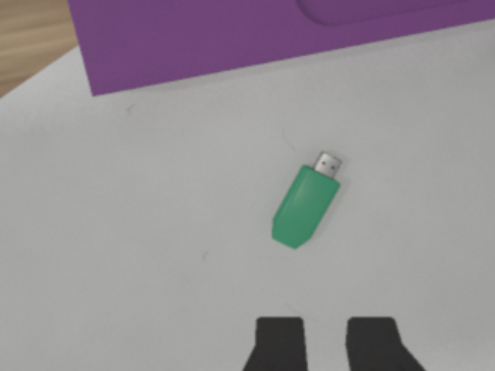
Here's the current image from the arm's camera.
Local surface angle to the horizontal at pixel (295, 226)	2 degrees
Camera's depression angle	74 degrees
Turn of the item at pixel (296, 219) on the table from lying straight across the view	62 degrees
